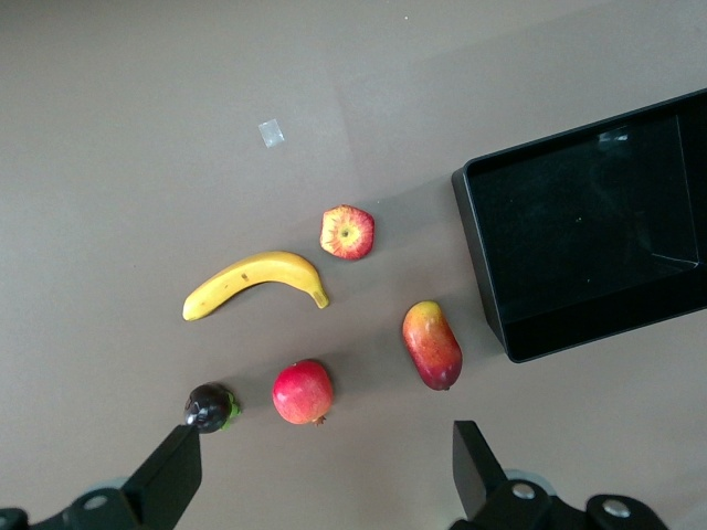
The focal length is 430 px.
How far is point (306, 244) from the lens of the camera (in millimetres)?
565

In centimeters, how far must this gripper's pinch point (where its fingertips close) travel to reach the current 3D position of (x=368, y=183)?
42.5

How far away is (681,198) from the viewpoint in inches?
22.10

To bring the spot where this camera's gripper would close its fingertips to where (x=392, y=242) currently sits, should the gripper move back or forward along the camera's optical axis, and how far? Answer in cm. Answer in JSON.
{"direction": "forward", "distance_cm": 40.2}

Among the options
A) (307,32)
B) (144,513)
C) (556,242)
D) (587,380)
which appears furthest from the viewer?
(587,380)

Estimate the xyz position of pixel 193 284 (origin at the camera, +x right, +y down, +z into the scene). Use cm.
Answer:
(-21.8, 2.0, 57.1)

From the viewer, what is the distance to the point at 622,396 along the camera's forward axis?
61.4 centimetres

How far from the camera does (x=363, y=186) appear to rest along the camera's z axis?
552mm

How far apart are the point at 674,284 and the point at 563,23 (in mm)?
360

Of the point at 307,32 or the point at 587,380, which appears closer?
the point at 307,32

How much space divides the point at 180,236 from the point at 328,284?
0.668 feet

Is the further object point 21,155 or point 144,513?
point 21,155

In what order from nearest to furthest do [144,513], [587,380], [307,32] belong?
[144,513]
[307,32]
[587,380]

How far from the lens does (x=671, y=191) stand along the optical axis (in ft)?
1.836

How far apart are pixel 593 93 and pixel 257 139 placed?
1.406 ft

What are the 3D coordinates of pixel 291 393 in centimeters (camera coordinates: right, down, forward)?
(-8.3, 15.5, 53.6)

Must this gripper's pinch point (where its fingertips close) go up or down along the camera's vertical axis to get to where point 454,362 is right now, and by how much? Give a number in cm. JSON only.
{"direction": "down", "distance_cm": 5.6}

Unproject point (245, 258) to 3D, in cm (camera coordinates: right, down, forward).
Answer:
(-14.5, -1.4, 56.0)

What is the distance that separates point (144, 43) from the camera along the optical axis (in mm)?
515

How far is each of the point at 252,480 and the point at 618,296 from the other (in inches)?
22.72

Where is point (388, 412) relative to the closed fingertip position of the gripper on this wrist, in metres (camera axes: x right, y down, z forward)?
(0.055, 0.142, 0.446)

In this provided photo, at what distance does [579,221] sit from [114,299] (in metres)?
0.630

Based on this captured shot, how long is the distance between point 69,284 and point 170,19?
0.364 m

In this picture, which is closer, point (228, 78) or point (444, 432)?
point (228, 78)

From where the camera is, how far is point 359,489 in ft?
2.077

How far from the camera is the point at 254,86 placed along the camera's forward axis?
20.76 inches

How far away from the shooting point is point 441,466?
629mm
